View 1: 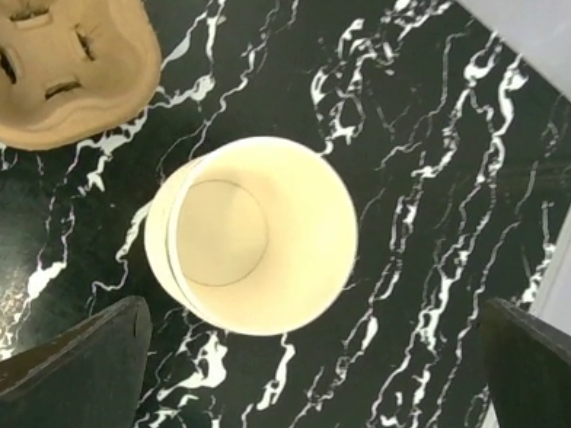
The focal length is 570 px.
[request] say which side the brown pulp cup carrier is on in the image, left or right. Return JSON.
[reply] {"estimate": "left"}
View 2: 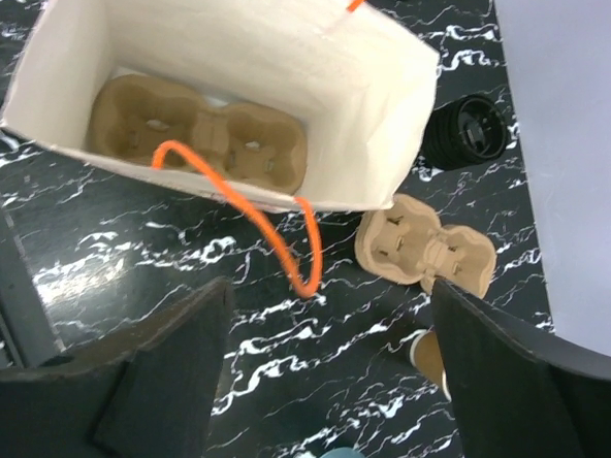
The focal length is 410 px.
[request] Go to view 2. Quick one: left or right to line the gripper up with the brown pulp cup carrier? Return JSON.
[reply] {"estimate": "right"}
